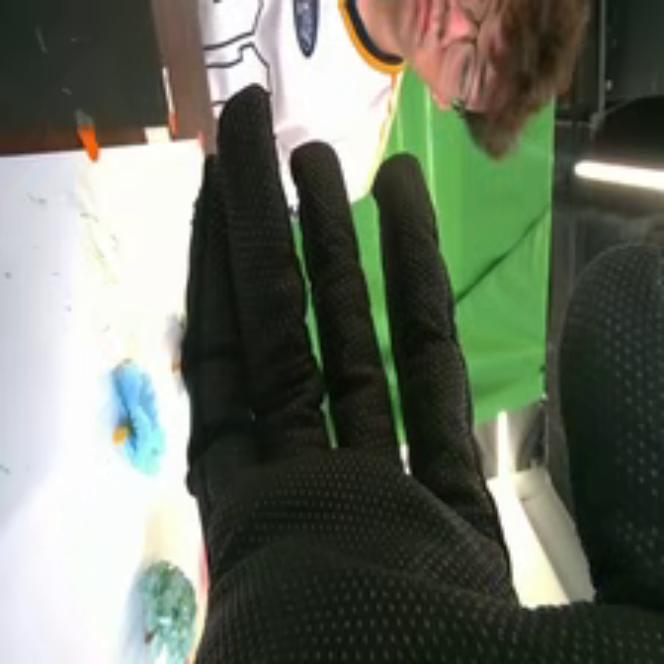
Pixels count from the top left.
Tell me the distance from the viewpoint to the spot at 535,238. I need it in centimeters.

126.5 centimeters from the camera.

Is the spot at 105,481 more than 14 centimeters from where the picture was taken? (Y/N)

Y

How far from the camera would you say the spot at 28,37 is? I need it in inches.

Maybe 7.3 inches.

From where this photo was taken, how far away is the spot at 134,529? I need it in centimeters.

Estimated at 23.8 centimeters.

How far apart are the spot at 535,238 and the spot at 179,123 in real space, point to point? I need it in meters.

roughly 1.299 meters

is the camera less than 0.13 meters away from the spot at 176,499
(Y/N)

N

